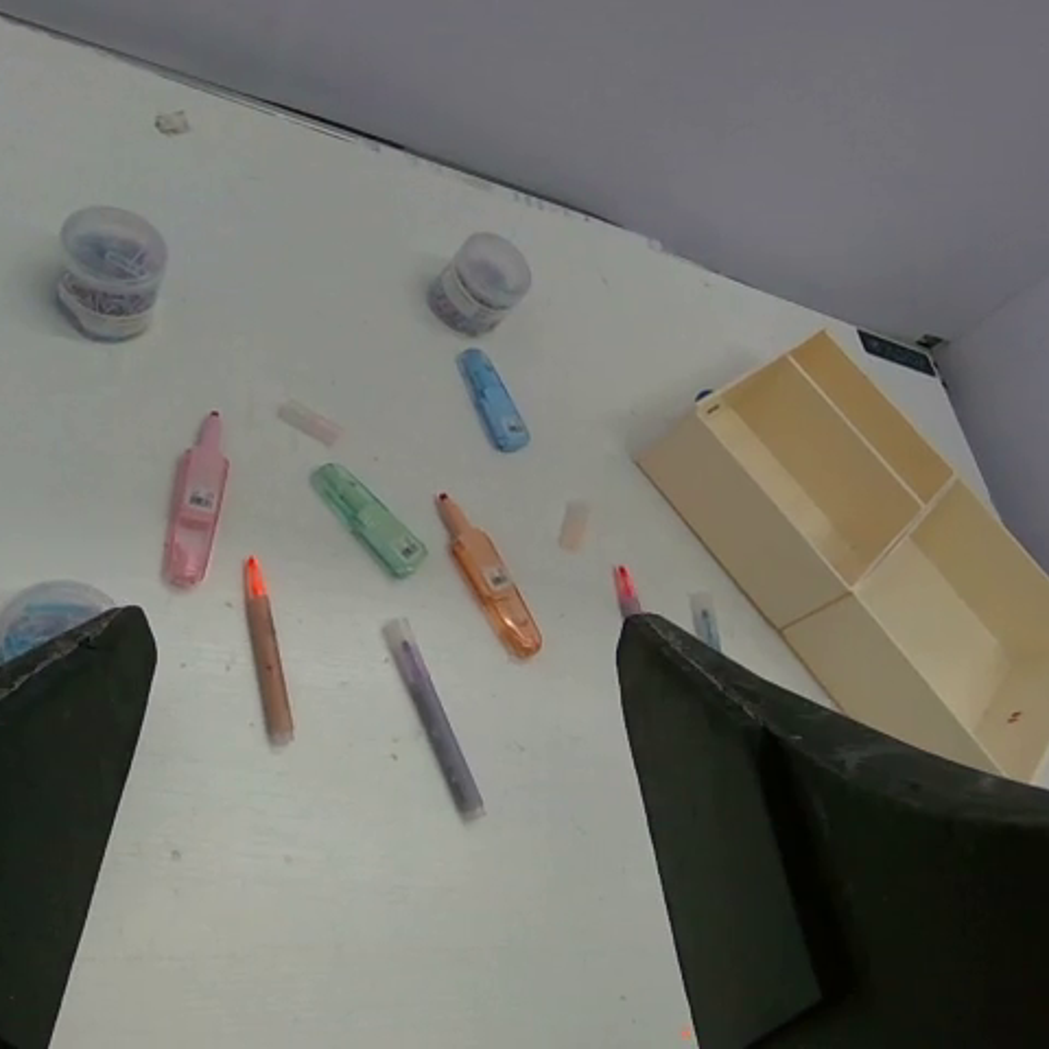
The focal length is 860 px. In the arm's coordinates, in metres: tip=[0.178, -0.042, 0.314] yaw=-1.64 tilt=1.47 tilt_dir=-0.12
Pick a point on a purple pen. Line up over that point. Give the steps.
Purple pen: pixel (407, 654)
Spot straight below the gripper: (117, 905)
Gap right in the image ≈ 0.134 m
Gap up in the image ≈ 0.144 m
Image right, in the arm's axes = (cos(yaw), sin(yaw)) = (cos(-1.64), sin(-1.64)) = (-0.069, -0.998)
Image up, in the arm's axes = (-sin(yaw), cos(yaw)) = (0.998, -0.069)
Move = gap right * image right + gap up * image up = 0.134 * (-0.069, -0.998) + 0.144 * (0.998, -0.069) = (0.134, -0.144) m
Target = tip + move = (0.178, -0.042) + (0.134, -0.144) = (0.312, -0.186) m
Length of the move = sqrt(0.134^2 + (-0.144)^2) = 0.197 m
Lined up before the move (within 0.02 m)? 0.197 >= 0.02, so no
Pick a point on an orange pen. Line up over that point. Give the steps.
Orange pen: pixel (468, 545)
Spot straight below the gripper: (117, 905)
Gap right in the image ≈ 0.172 m
Gap up in the image ≈ 0.222 m
Image right, in the arm's axes = (cos(yaw), sin(yaw)) = (cos(-1.64), sin(-1.64)) = (-0.069, -0.998)
Image up, in the arm's axes = (-sin(yaw), cos(yaw)) = (0.998, -0.069)
Move = gap right * image right + gap up * image up = 0.172 * (-0.069, -0.998) + 0.222 * (0.998, -0.069) = (0.210, -0.187) m
Target = tip + move = (0.178, -0.042) + (0.210, -0.187) = (0.388, -0.229) m
Length of the move = sqrt(0.210^2 + (-0.187)^2) = 0.281 m
Lined up before the move (within 0.02 m)? 0.281 >= 0.02, so no
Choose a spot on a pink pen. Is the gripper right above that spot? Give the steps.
Pink pen: pixel (202, 470)
Spot straight below the gripper: (117, 905)
Gap right in the image ≈ 0.002 m
Gap up in the image ≈ 0.229 m
Image right, in the arm's axes = (cos(yaw), sin(yaw)) = (cos(-1.64), sin(-1.64)) = (-0.069, -0.998)
Image up, in the arm's axes = (-sin(yaw), cos(yaw)) = (0.998, -0.069)
Move = gap right * image right + gap up * image up = 0.002 * (-0.069, -0.998) + 0.229 * (0.998, -0.069) = (0.228, -0.018) m
Target = tip + move = (0.178, -0.042) + (0.228, -0.018) = (0.406, -0.060) m
Length of the move = sqrt(0.228^2 + (-0.018)^2) = 0.229 m
Lined up (within 0.02 m)? 0.229 >= 0.02, so no
